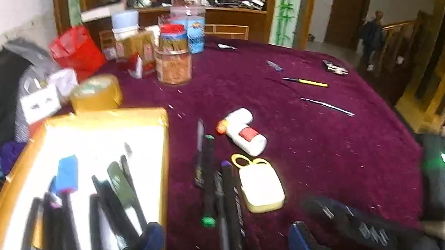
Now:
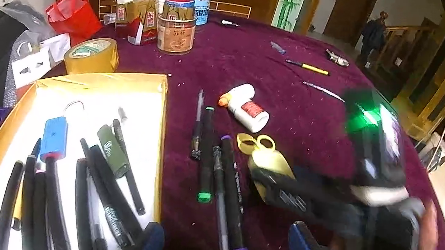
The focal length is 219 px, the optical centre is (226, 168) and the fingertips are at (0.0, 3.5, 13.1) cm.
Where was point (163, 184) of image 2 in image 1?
[167, 212]
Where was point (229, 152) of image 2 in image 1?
[229, 177]
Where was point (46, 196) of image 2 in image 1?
[63, 228]
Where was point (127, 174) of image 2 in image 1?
[135, 205]
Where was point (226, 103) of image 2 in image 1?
[224, 130]
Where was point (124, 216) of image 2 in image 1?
[132, 241]
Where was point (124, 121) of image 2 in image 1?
[130, 155]
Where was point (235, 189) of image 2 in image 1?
[236, 213]
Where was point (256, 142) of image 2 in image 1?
[251, 162]
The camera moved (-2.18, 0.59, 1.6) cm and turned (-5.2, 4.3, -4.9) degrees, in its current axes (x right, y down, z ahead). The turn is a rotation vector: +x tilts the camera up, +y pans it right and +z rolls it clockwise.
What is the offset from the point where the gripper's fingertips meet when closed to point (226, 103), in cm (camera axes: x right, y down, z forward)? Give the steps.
Match in image 1: (224, 130)
Lens distortion: small
Corrected for the turn = (224, 130) rotated by (5.2, -4.3, 4.9) degrees = (212, 108)
Disparity in x = 212 - 226 = -14 px
Pixels from centre = 212 - 226 = -14 px
Depth = (focal length * move right - pixels from centre * move ahead) / disparity = (219 * (-2.18) - (-14) * 1.6) / (-14) = (-477.42 - (-22.4)) / (-14) = -455.02 / (-14) = 32.5 cm
Right of the camera ≈ 0.0 cm
Down from the camera ≈ -9.9 cm
Offset = (right, down, depth) - fingertips = (0.0, -9.9, 32.5) - (0.0, 3.5, 13.1) = (0.0, -13.4, 19.4) cm
If I closed now, would that point be between the fingertips? no
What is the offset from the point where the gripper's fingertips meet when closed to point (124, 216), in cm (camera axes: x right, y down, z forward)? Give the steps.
Match in image 1: (132, 241)
Lens distortion: too large to triangulate
Estimated depth ≈ 18.2 cm
Right of the camera ≈ -9.3 cm
Down from the camera ≈ 4.4 cm
Offset = (right, down, depth) - fingertips = (-9.3, 4.4, 18.2) - (0.0, 3.5, 13.1) = (-9.3, 0.9, 5.1) cm
If I closed now, would that point be between the fingertips? no
